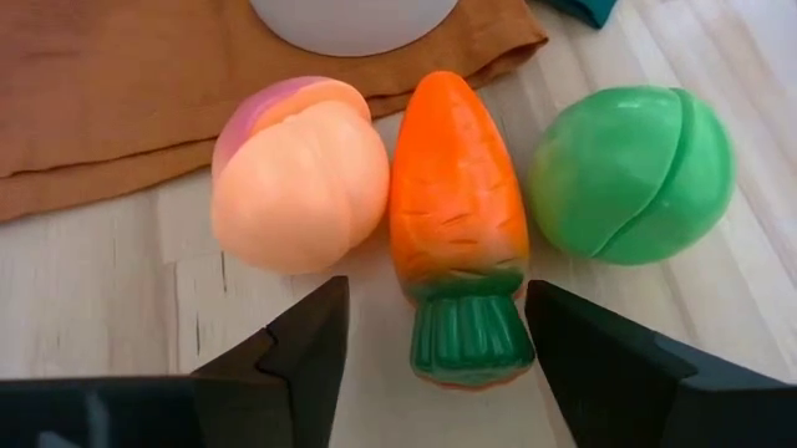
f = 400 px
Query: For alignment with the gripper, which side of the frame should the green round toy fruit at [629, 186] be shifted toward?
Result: left
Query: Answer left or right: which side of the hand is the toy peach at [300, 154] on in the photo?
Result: left
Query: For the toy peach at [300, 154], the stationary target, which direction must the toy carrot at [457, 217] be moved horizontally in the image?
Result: left
